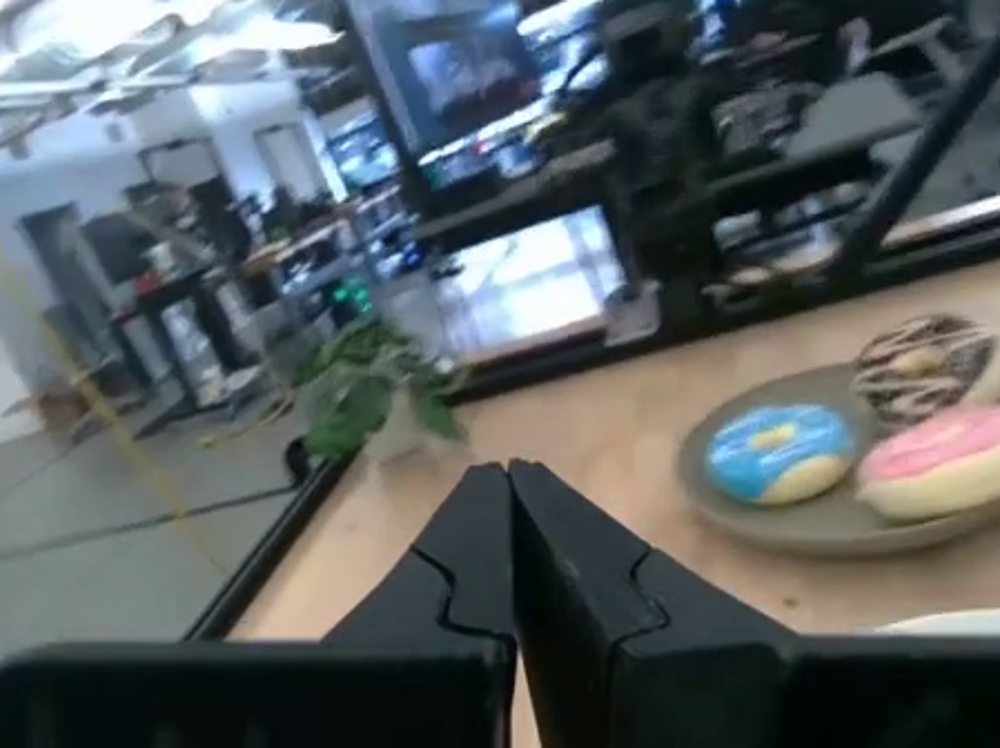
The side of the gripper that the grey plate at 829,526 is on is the right.
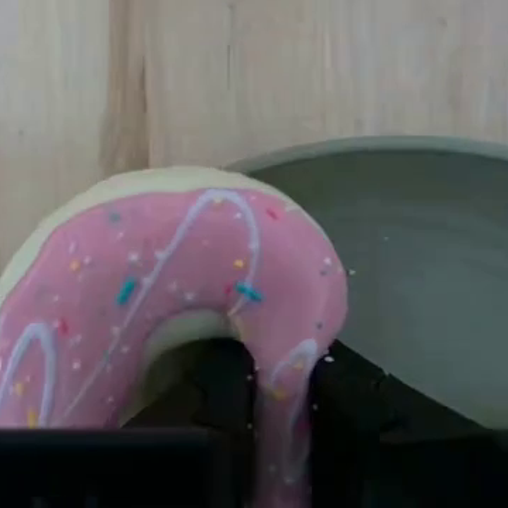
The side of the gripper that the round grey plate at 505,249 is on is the right.
